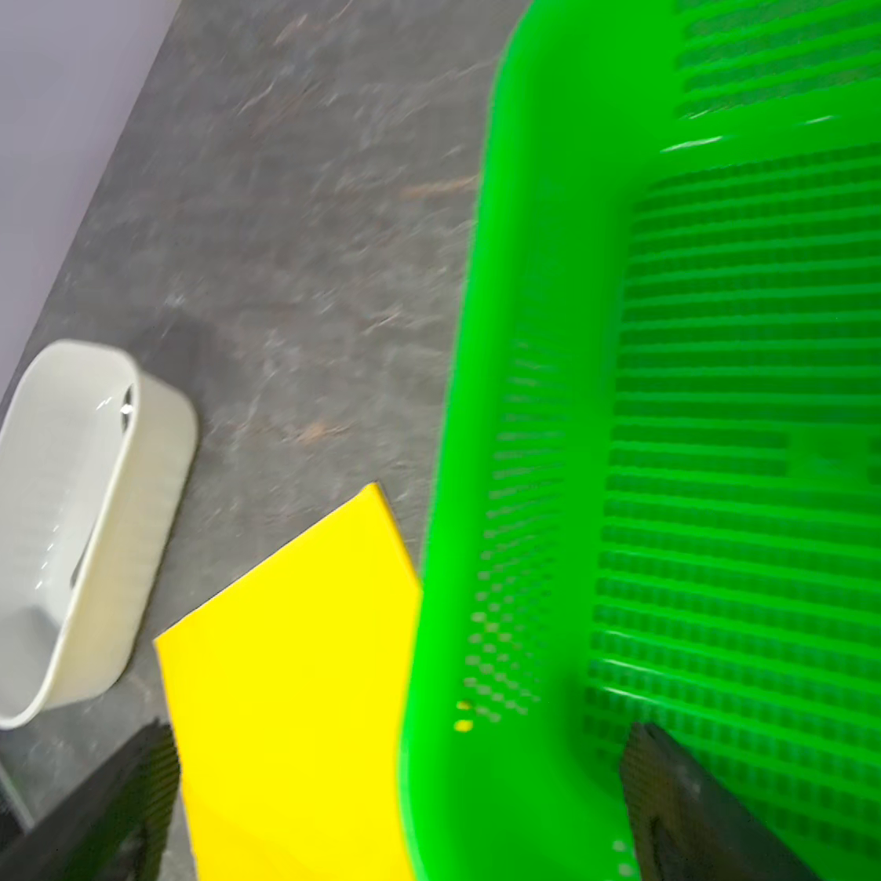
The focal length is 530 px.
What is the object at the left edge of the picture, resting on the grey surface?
It is a white, open-topped container with rounded corners.
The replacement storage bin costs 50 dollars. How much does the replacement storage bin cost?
50 dollars
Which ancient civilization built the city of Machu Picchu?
The Inca
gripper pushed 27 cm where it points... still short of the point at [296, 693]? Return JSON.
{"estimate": false}
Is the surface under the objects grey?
Yes, the surface is a mottled grey.
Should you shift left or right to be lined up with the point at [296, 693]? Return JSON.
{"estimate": "left"}
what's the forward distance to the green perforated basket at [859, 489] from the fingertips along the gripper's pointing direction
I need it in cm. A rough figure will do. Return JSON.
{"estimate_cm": 12}
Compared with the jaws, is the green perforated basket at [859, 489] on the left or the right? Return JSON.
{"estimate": "right"}
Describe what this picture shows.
A large green slotted plastic basket, a flat yellow item and a white open container sit on a mottled grey surface, with dark gripper fingers at the bottom edge.
